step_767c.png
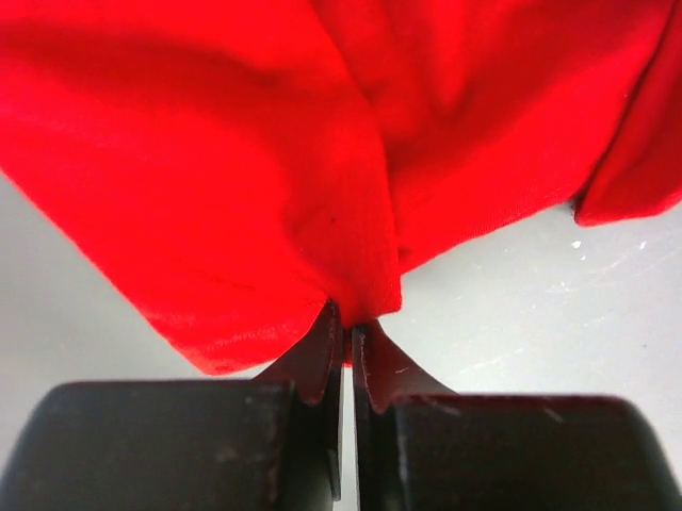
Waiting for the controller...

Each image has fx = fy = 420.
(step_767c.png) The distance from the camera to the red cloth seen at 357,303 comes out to 13.5 cm.
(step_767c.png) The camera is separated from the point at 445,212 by 12.2 cm.
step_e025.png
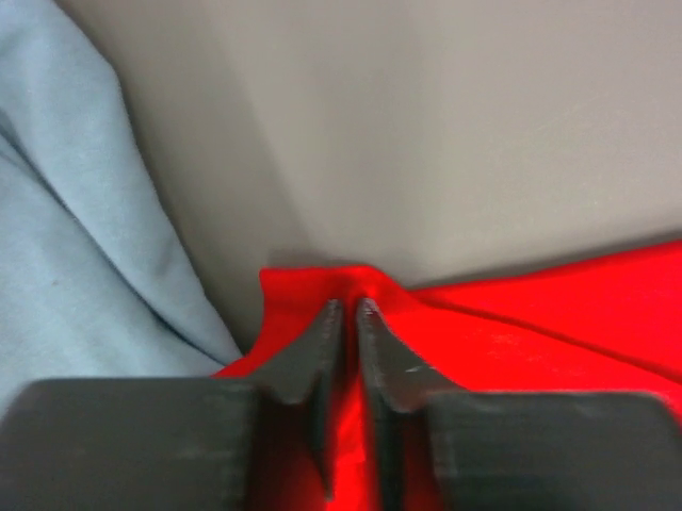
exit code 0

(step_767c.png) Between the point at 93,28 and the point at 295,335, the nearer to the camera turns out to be the point at 93,28.
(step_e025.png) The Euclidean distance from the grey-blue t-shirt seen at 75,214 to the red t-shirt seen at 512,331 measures 14.6 cm.
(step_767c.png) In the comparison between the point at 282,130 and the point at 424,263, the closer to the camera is the point at 282,130.
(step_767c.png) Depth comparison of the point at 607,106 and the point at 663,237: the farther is the point at 663,237.
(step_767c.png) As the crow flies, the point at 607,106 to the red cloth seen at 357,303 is 8.8 cm.
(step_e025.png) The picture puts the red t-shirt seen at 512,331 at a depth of 14.3 cm.
